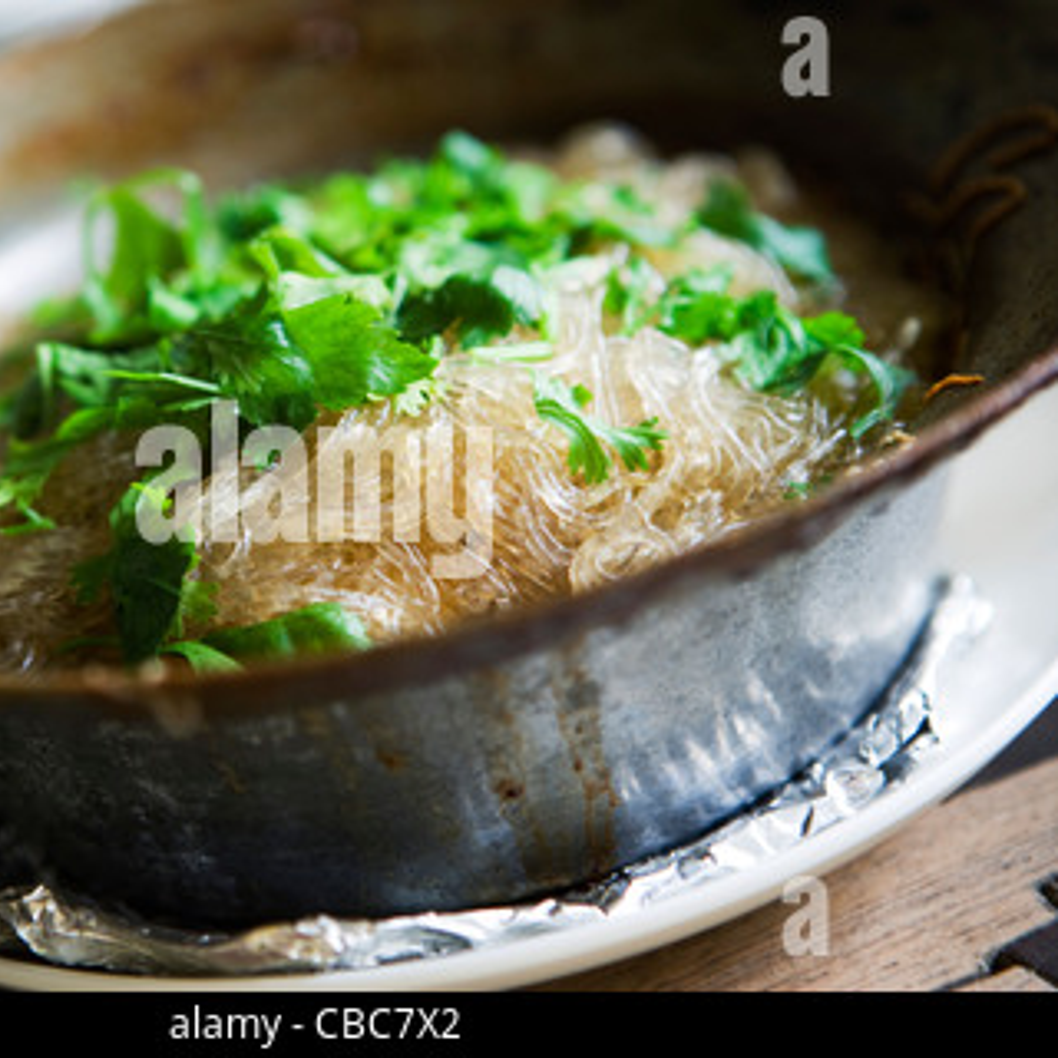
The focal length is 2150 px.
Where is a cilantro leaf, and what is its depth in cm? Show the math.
Location: (292, 633)
Edge pixels: (203, 643), (362, 626)
Apparent span = √((362 - 203)² + (643 - 626)²) = 160 px
Physical span ≈ 2.4 cm
Distance from the camera = focal length × physical span / apparent span = 2150 × 2.4 / 160 = 32.2 cm
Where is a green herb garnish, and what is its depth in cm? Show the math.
Location: (593, 431)
Edge pixels: (533, 391), (646, 467)
Apparent span = √((646 - 533)² + (467 - 391)²) = 136 px
Physical span ≈ 2.2 cm
Distance from the camera = focal length × physical span / apparent span = 2150 × 2.2 / 136 = 34.8 cm
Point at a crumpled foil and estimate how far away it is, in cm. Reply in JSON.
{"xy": [74, 927], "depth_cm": 34.1}
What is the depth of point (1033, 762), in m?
0.367
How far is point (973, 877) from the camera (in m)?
0.348
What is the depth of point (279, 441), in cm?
34.7
